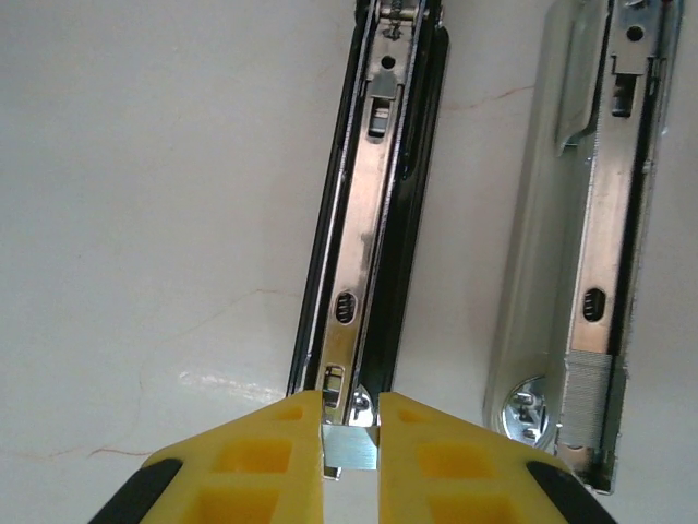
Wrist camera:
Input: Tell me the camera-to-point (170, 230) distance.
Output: About 6.5 inches.
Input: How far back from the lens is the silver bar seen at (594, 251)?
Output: About 4.5 inches.
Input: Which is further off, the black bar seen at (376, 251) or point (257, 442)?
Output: The black bar seen at (376, 251).
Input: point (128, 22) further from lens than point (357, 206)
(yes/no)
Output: Yes.
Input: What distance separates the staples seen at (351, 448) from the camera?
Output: About 4.9 inches.
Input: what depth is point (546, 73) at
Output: About 5.4 inches.
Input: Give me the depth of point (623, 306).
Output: About 4.5 inches.
